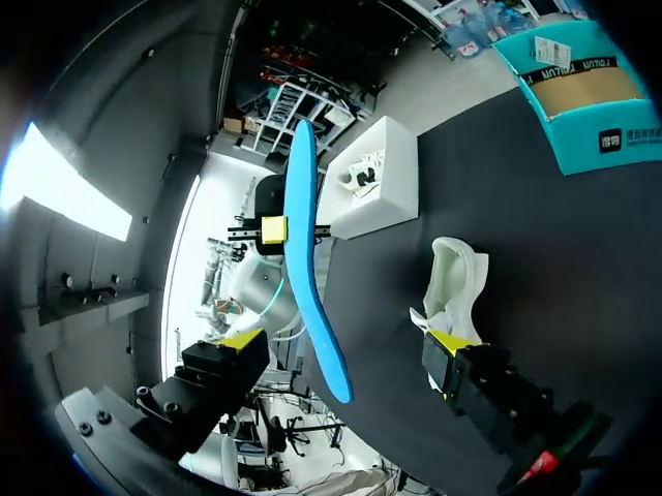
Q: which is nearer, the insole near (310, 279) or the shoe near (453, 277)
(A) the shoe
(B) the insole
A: (B) the insole
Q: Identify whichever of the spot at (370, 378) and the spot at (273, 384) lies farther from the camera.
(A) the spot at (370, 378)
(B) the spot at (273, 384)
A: (B) the spot at (273, 384)
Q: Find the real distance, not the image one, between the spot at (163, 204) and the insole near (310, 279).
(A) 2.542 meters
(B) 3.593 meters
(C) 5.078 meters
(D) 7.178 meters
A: (C) 5.078 meters
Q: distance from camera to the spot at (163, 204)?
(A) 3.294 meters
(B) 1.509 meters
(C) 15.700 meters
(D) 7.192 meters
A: (A) 3.294 meters
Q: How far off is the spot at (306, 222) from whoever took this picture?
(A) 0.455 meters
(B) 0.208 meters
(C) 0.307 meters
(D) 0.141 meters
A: (D) 0.141 meters
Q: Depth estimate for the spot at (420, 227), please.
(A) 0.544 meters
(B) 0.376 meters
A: (A) 0.544 meters
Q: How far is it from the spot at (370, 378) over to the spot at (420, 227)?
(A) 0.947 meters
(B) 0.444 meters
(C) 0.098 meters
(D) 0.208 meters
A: (B) 0.444 meters
